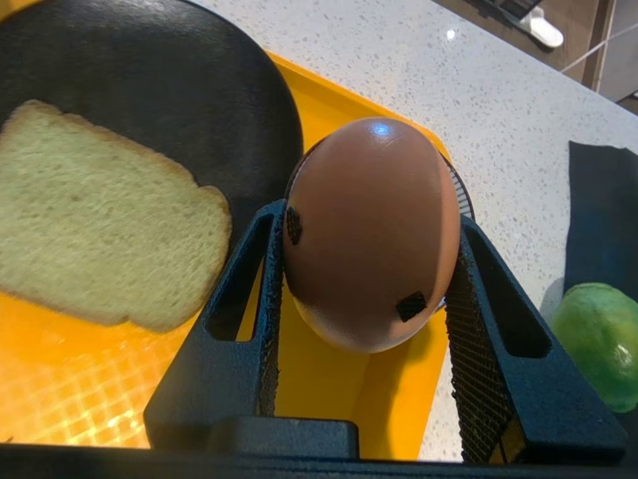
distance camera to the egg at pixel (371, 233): 8.7 cm.
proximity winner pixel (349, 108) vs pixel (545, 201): Pixel (349, 108).
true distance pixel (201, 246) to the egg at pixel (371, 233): 17.6 cm.
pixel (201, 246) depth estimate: 24.4 cm.
